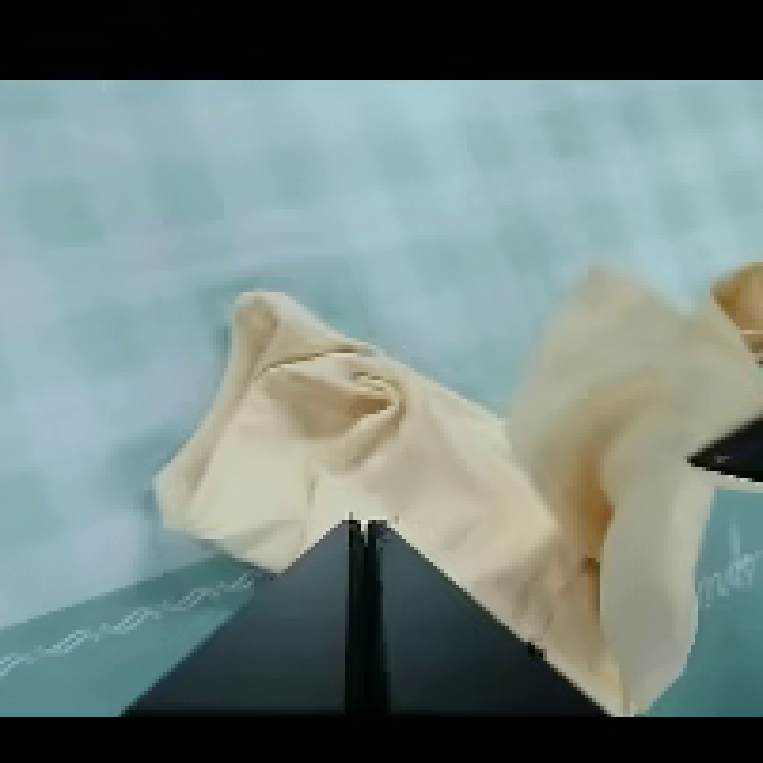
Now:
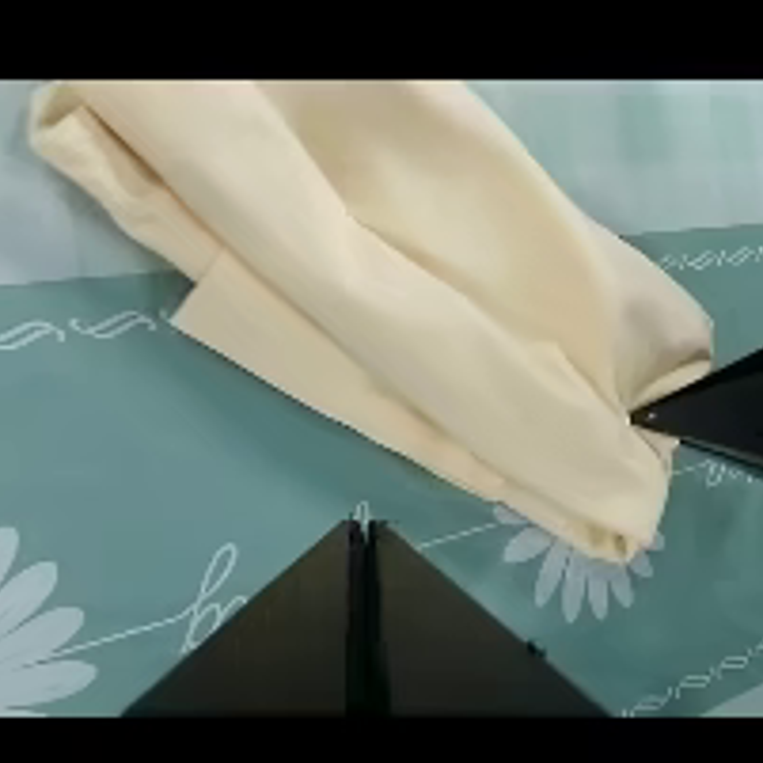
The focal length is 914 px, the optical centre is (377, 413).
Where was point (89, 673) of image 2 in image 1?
out of view
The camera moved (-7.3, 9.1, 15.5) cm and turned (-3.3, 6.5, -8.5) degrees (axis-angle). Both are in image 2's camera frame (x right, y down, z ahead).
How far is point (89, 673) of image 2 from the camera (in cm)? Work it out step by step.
Same point in image 1: out of view, so can't triangulate
Depth by eye ≈ 32.9 cm
